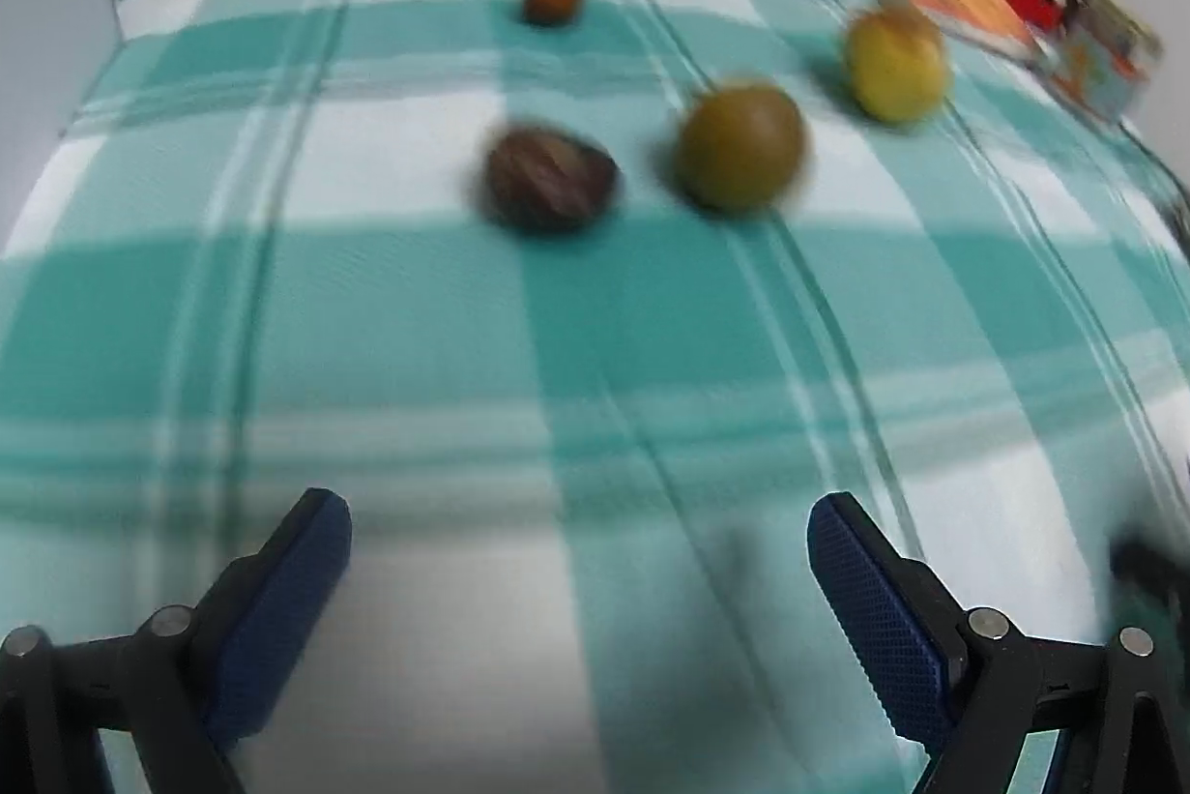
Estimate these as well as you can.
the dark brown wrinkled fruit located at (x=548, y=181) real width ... 0.038 m.
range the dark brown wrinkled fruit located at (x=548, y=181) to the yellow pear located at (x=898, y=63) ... 0.190 m.
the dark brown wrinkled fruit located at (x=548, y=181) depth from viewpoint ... 0.168 m.
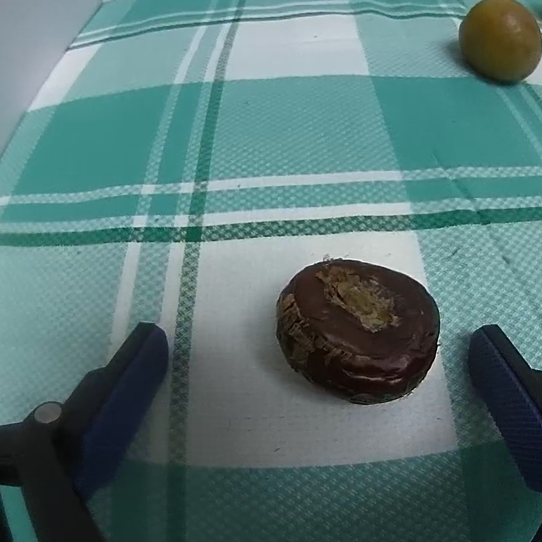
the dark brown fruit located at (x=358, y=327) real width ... 0.043 m.
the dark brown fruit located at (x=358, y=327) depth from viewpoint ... 0.096 m.
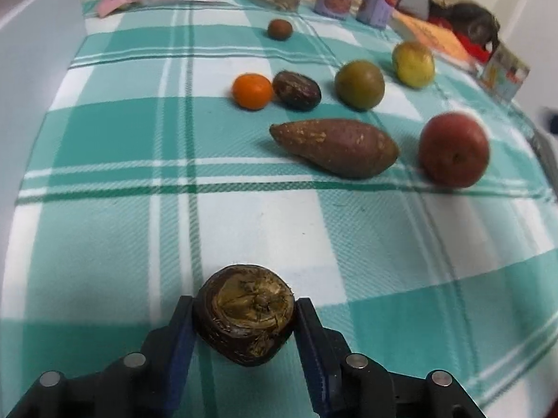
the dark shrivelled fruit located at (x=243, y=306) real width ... 0.040 m.
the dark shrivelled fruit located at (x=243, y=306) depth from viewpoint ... 0.107 m.
